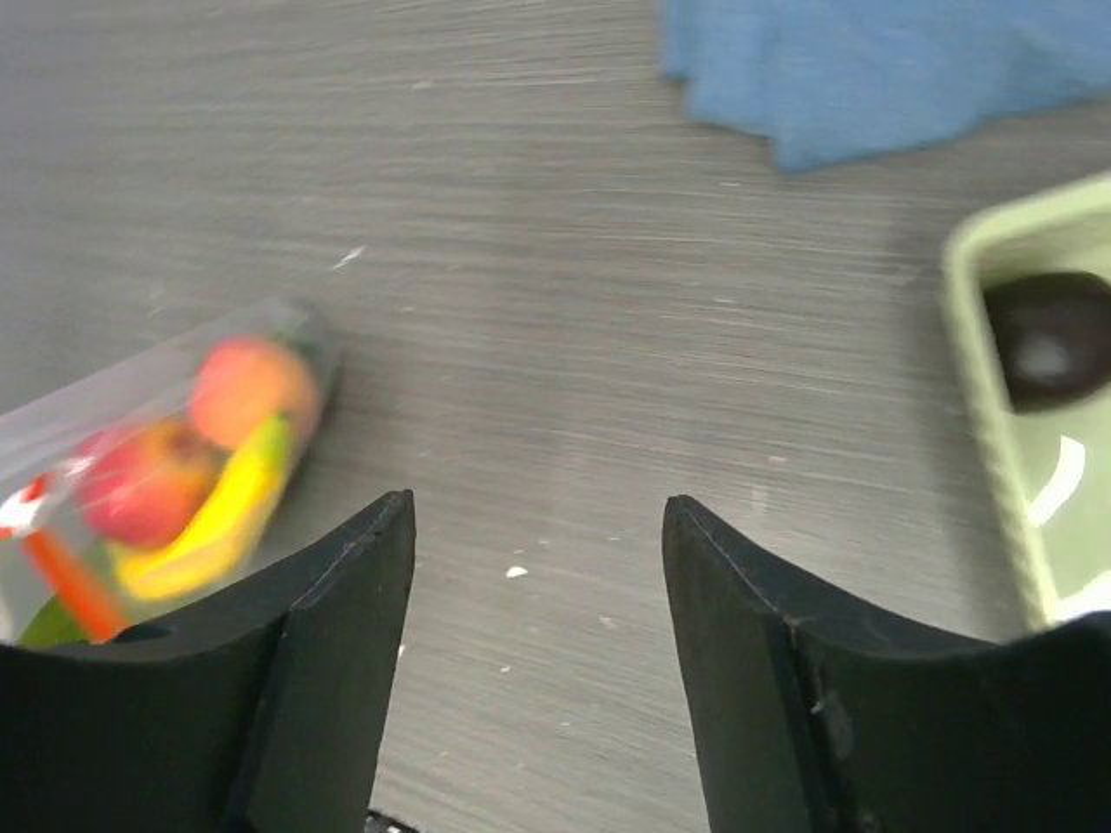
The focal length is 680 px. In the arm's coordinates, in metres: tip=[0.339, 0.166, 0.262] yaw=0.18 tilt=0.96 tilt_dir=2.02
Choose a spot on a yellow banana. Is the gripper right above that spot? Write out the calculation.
Yellow banana: pixel (221, 533)
Going straight down, the gripper lands at: (705, 471)
Gap right in the image ~ -0.250 m
Gap up in the image ~ -0.033 m
Image right, in the arm's axes = (cos(yaw), sin(yaw)) = (cos(0.18), sin(0.18)) = (0.984, 0.179)
Image up, in the arm's axes = (-sin(yaw), cos(yaw)) = (-0.179, 0.984)
Move = gap right * image right + gap up * image up = -0.250 * (0.984, 0.179) + (-0.033) * (-0.179, 0.984) = (-0.240, -0.077) m
Target = tip + move = (0.339, 0.166) + (-0.240, -0.077) = (0.099, 0.089) m
Distance to move = sqrt((-0.240)**2 + (-0.077)**2) = 0.252 m
Lined up (within 0.02 m)? 0.252 >= 0.02, so no
